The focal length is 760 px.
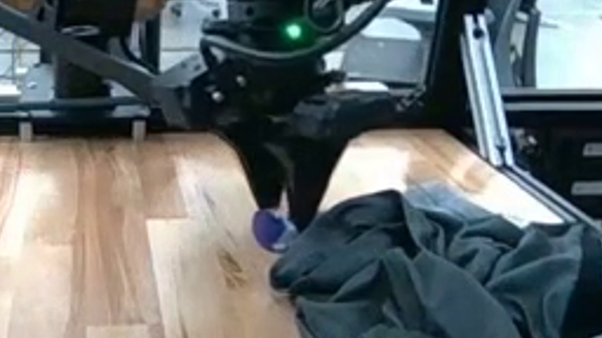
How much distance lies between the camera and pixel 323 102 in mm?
469

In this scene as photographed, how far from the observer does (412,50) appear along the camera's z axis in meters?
0.896

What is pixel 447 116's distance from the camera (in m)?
0.869

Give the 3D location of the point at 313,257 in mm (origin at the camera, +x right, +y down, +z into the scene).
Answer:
(6, 56, 492)

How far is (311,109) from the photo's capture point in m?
0.466

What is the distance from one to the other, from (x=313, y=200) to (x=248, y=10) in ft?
0.426

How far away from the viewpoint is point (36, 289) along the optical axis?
45.2cm

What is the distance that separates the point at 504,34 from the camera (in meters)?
0.860

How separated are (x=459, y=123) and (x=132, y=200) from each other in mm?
402

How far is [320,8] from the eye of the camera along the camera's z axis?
443 millimetres

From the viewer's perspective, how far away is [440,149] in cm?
81.0

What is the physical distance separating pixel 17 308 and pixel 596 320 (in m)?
0.337

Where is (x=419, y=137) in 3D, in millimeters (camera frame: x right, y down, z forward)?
(117, -30, 840)

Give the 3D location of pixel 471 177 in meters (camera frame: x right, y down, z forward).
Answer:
(0.150, 0.010, 0.740)

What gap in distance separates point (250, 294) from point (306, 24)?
0.546 ft

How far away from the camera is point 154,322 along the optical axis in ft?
1.423

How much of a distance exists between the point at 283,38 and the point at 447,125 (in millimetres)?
445
